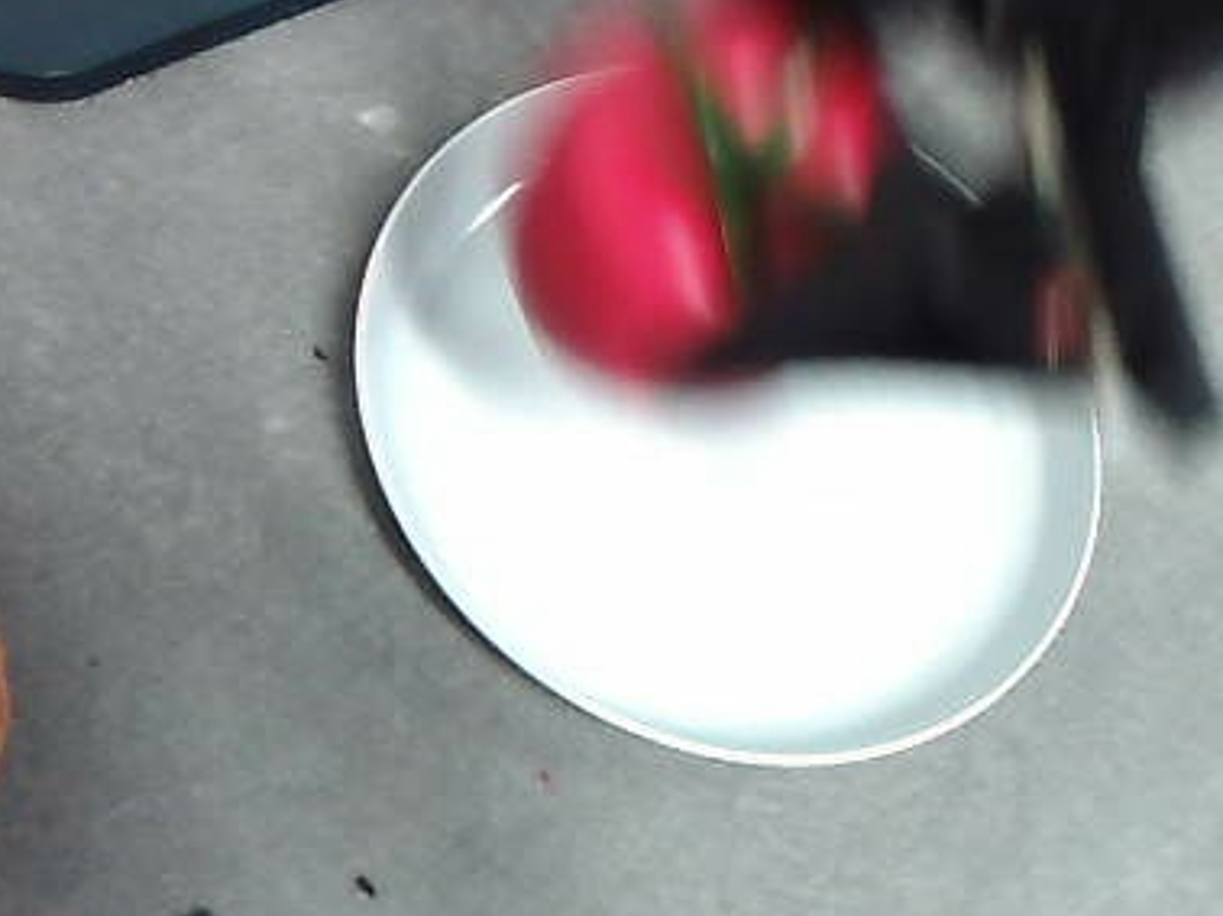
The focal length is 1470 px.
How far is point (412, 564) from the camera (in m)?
0.33
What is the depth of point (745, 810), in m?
0.34
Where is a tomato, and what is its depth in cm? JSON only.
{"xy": [726, 137], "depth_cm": 24.1}
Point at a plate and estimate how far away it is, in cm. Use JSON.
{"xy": [804, 564], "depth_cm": 35.9}
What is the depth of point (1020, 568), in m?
0.38
